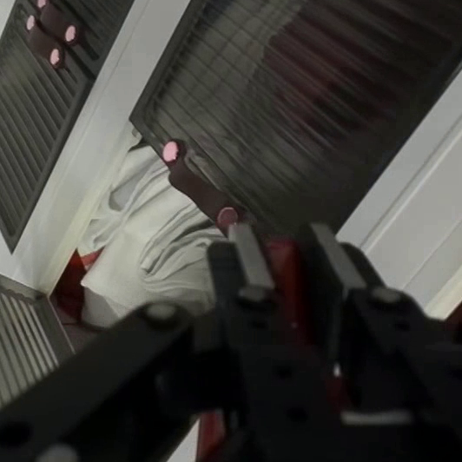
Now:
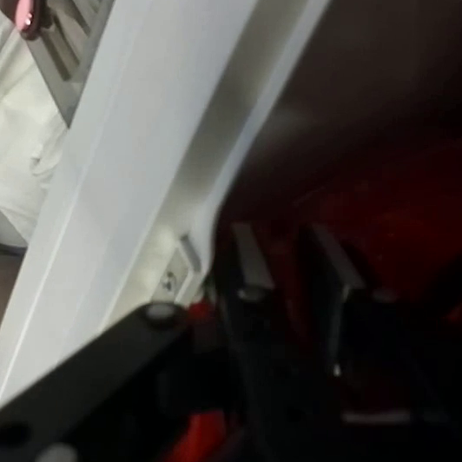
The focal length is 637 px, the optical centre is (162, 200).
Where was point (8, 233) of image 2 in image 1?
[106, 318]
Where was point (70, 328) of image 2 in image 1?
hidden
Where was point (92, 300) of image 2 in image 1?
hidden
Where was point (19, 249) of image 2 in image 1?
[107, 329]
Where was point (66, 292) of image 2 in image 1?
hidden
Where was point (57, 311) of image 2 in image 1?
hidden
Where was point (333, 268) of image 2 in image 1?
on the gripper
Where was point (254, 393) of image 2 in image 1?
on the gripper
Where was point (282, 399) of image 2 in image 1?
on the gripper
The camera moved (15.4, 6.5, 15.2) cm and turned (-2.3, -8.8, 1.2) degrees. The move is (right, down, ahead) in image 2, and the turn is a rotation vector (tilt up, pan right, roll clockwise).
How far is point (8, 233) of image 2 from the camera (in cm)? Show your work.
Same point in image 1: (106, 318)
Lens distortion: small
Without the rotation = (106, 318) rotated by (2.3, 8.8, -1.2) degrees = (206, 292)
Disparity in x = 206 - 8 = 198 px
Pixels from centre = 206 - 162 = 44 px
Depth = (focal length * move right - pixels from centre * move ahead) / disparity = (637 * 15.4 - 44 * 15.2) / 198 = (9809.8 - 668.8) / 198 = 9141 / 198 = 46.2 cm
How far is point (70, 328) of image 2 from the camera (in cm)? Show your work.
Same point in image 1: hidden, so can't triangulate
Depth by eye ~ 18.9 cm
